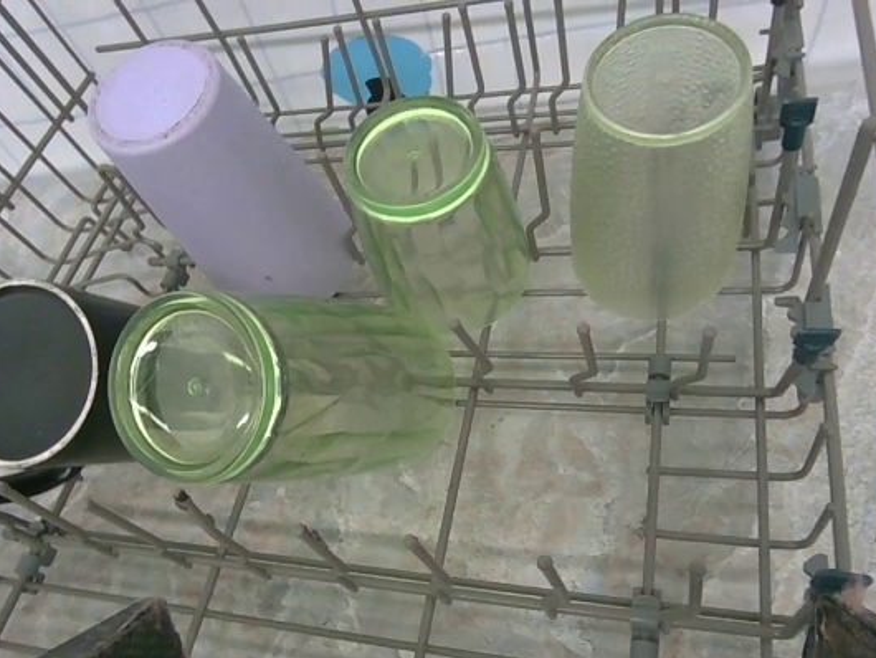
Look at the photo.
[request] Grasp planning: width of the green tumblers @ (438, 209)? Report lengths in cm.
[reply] About 6.8 cm
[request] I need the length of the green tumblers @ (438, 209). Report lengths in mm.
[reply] About 114 mm
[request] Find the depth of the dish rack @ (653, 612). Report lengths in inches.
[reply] About 9.6 in
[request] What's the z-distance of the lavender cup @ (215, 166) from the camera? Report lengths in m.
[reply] About 0.275 m
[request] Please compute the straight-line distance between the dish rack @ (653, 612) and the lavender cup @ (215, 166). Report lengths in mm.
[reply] About 255 mm
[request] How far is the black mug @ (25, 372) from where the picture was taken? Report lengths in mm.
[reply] About 267 mm
